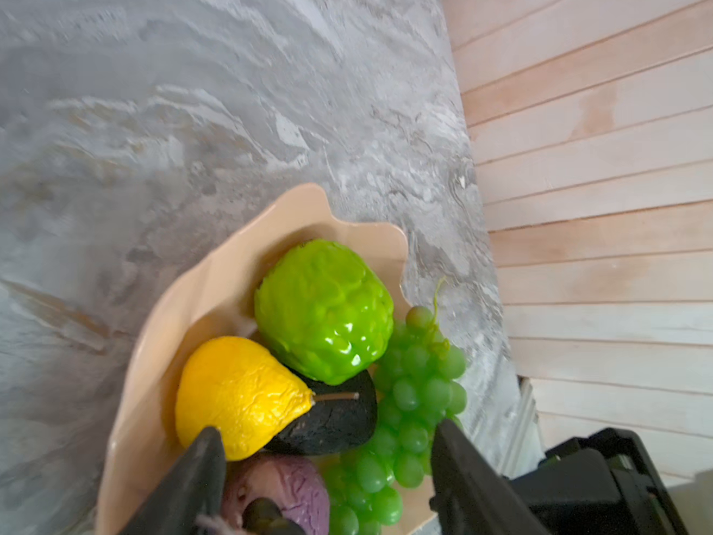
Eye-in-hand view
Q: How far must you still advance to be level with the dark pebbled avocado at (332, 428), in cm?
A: 7.9
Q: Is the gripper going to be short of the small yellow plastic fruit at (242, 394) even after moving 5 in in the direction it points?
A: no
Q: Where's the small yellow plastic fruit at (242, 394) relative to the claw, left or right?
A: left
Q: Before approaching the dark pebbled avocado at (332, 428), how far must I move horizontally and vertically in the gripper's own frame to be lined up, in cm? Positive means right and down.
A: (0.5, 10.0)
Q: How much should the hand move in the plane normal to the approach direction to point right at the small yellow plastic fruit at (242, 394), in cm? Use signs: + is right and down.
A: (-3.5, 4.0)
